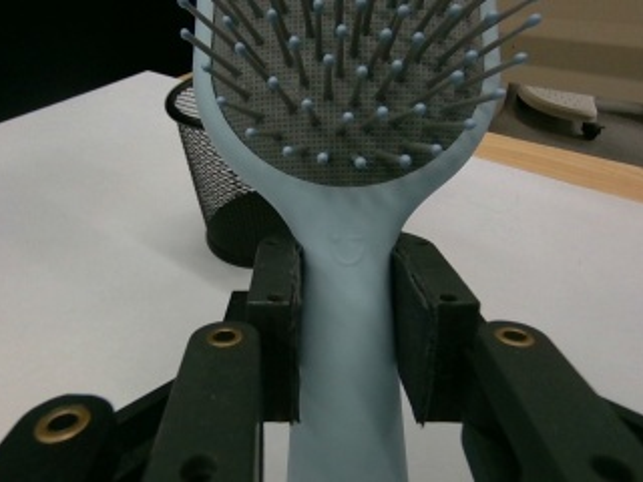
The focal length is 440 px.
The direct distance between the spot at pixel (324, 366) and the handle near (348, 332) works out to 8 millimetres.
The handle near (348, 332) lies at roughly 89 millimetres from the camera.
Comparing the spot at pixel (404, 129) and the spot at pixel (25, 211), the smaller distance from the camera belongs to the spot at pixel (404, 129).
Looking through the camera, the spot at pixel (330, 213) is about 91 millimetres away.
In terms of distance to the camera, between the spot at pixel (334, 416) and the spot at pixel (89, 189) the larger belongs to the spot at pixel (89, 189).
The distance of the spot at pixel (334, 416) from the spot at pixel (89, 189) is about 338 millimetres.
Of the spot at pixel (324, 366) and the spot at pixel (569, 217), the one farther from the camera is the spot at pixel (569, 217).
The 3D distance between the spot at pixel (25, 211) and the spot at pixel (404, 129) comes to 344 millimetres.
